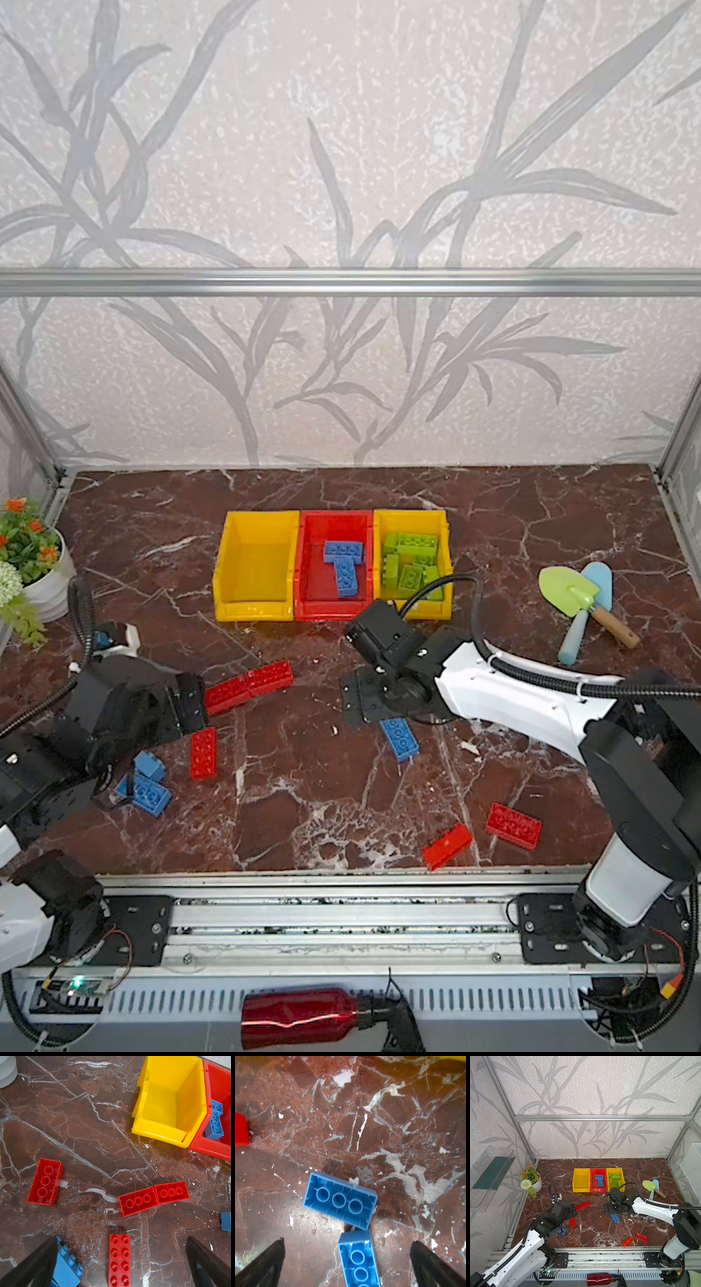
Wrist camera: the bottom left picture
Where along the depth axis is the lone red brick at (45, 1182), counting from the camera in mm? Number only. 204
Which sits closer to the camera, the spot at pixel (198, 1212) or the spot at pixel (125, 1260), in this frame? spot at pixel (125, 1260)
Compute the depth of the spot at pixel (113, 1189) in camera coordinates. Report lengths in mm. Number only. 235
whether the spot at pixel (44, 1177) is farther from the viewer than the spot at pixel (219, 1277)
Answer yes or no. yes
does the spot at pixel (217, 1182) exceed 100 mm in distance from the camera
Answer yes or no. yes
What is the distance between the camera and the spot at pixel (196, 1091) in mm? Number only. 249
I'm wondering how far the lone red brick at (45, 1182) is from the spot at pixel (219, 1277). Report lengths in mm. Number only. 215
